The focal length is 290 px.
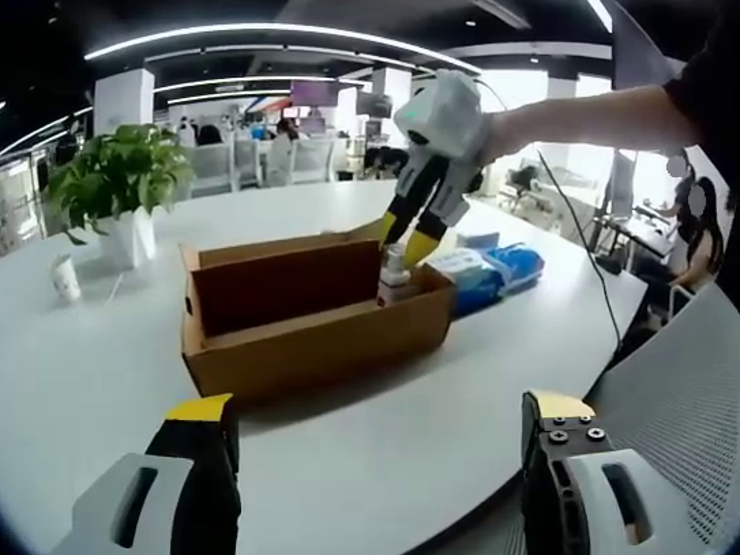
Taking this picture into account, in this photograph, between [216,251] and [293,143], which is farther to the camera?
[293,143]

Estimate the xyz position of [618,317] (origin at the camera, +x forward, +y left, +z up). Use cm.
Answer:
(41.7, -49.8, -8.2)

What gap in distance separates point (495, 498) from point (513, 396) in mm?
131

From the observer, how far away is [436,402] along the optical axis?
28.0cm

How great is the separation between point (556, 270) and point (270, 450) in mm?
667

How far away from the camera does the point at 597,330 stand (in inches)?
15.13

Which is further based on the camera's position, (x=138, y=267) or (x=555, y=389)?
(x=138, y=267)

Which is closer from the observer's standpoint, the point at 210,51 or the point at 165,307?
the point at 165,307

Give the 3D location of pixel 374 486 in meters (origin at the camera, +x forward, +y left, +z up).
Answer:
(0.197, -0.002, -0.176)

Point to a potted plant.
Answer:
(121, 186)

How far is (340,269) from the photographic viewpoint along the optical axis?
0.411m

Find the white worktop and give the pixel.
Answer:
[51,379]

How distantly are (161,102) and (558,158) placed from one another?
827.1 cm

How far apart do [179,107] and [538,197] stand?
7.571 metres

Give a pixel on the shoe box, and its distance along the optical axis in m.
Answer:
(314, 310), 0.411 m

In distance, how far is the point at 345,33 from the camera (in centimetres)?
338.2

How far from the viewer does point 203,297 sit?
0.325 meters

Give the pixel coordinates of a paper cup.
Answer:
(63, 281)

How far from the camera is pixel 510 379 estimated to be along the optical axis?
30.7cm

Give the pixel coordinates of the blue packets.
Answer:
(494, 270)

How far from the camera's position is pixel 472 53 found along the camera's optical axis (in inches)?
161.35

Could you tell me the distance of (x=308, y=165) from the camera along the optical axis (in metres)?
2.387
